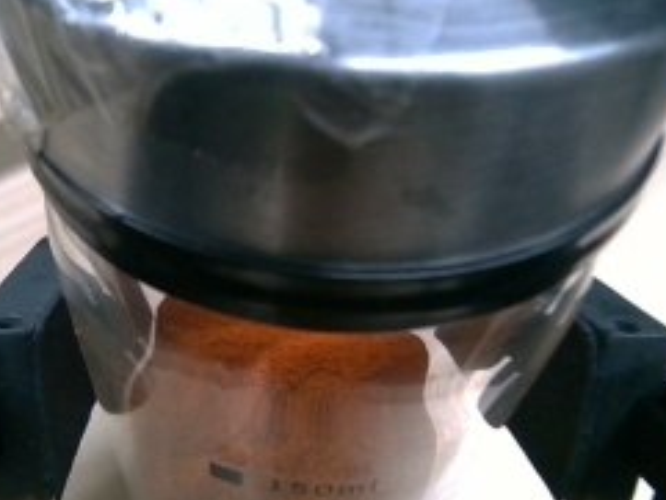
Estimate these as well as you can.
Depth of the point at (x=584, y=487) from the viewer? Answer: 8.5 cm
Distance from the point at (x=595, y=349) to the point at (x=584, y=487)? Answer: 1.9 cm
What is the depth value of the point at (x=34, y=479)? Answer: 7.2 cm
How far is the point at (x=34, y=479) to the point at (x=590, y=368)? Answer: 7.1 cm
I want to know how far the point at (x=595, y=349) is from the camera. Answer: 8.0 cm
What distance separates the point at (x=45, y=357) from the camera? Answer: 7.0 cm
